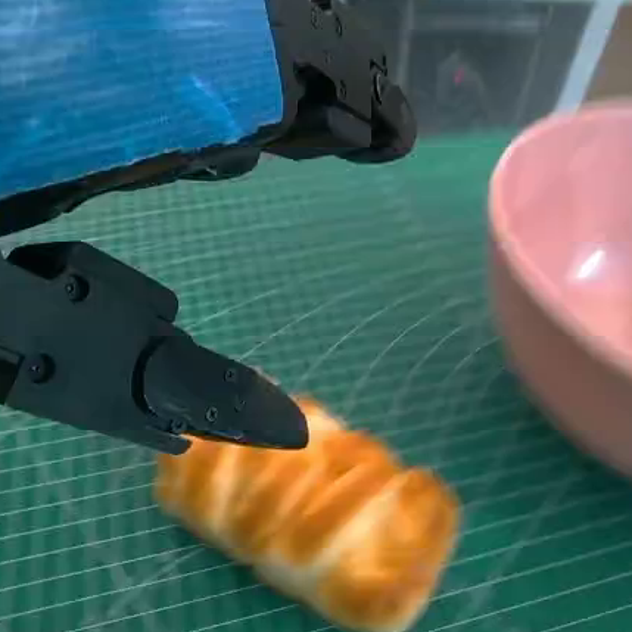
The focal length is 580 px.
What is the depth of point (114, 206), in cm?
36.3
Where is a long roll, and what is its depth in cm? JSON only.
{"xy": [314, 517], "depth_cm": 18.3}
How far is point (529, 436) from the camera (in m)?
0.251
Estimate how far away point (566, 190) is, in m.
0.264
